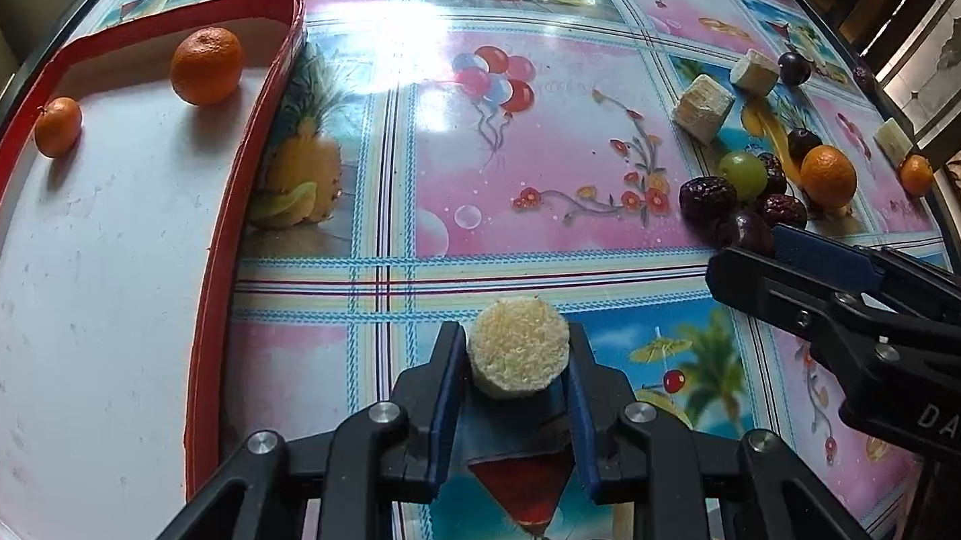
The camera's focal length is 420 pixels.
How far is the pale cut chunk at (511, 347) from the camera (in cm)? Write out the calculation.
Real span: about 2.7 cm
Edges: (468, 352), (569, 341)
Span in the image = sqrt((569 - 468)^2 + (352 - 341)^2) = 102 px
Depth = focal length * real span / span in the image = 420 * 2.7 / 102 = 11.1 cm
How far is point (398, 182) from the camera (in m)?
0.153
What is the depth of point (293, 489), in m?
0.062
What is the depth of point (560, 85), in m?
0.195
